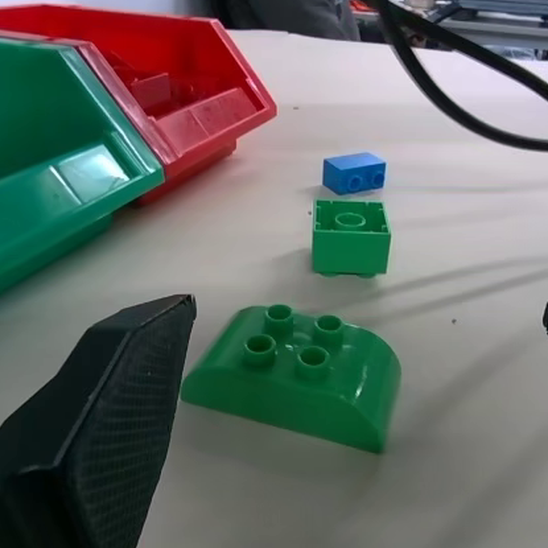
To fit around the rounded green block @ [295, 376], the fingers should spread 3.5 cm.
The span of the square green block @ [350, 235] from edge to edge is 3.1 cm.
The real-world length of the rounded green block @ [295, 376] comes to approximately 5.7 cm.
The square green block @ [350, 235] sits 20.9 cm from the camera.
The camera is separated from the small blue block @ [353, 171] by 28.6 cm.
